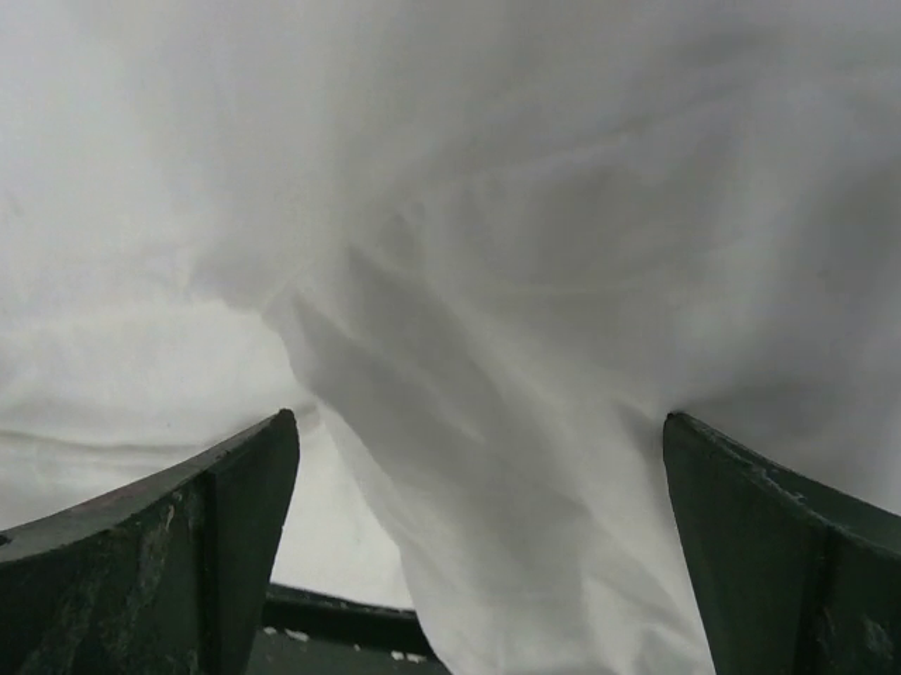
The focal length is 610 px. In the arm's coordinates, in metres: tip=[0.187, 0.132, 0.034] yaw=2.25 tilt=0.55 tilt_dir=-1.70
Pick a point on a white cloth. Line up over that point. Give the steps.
White cloth: at (572, 217)
Spot straight below the gripper: (507, 388)
Error right in the image ≈ 0.014 m
Error up in the image ≈ 0.049 m
Image right, in the arm's axes = (cos(yaw), sin(yaw)) = (cos(2.25), sin(2.25)) = (-0.628, 0.778)
Image up, in the arm's axes = (-sin(yaw), cos(yaw)) = (-0.778, -0.628)
Move = error right * image right + error up * image up = 0.014 * (-0.628, 0.778) + 0.049 * (-0.778, -0.628) = (-0.047, -0.020) m
Target = tip + move = (0.187, 0.132) + (-0.047, -0.020) = (0.140, 0.112) m
Length of the move = sqrt((-0.047)^2 + (-0.020)^2) = 0.051 m
Lined up to begin with (within 0.02 m)? 0.051 >= 0.02, so no
